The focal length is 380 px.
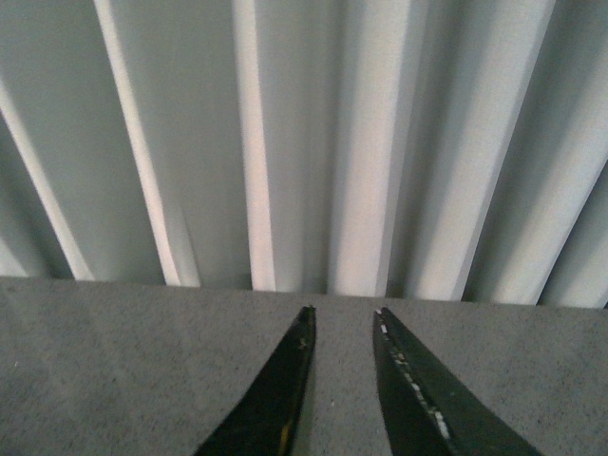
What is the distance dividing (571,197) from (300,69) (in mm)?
317

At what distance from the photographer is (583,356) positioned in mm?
431

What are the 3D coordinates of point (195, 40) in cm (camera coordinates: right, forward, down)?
(-11.1, 37.9, -19.4)

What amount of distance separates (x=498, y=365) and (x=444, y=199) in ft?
0.644

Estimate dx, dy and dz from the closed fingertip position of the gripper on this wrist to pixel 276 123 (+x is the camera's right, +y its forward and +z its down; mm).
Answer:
(-37, 291, -136)

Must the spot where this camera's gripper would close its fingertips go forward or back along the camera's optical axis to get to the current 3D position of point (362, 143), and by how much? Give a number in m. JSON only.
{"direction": "forward", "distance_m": 0.296}

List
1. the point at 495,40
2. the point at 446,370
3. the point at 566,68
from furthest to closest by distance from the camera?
the point at 566,68
the point at 495,40
the point at 446,370

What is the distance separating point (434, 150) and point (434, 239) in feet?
0.361

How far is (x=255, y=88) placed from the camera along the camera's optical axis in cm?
35.9

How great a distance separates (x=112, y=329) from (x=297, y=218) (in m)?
0.265

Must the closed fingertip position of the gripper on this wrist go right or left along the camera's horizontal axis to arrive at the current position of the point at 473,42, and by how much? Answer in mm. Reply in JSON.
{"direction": "right", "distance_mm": 150}

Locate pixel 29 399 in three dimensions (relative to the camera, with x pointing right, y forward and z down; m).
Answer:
(-0.279, 0.380, 0.169)

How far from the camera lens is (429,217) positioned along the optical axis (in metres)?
0.463

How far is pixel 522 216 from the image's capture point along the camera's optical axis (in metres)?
0.449

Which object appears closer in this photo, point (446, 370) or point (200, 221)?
point (446, 370)

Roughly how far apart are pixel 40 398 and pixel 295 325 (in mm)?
424

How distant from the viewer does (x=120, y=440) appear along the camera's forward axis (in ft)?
1.131

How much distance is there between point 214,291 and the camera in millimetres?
523

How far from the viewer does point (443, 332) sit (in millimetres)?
463

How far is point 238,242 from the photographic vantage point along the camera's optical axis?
52.7 cm

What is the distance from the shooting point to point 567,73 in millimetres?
370

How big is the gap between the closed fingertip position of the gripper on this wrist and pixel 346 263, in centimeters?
40.2

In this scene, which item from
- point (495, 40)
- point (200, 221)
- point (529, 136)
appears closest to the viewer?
point (495, 40)

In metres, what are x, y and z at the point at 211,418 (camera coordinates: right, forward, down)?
(-0.090, 0.363, 0.180)

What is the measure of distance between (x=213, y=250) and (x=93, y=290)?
174mm

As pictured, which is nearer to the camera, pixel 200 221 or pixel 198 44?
pixel 198 44
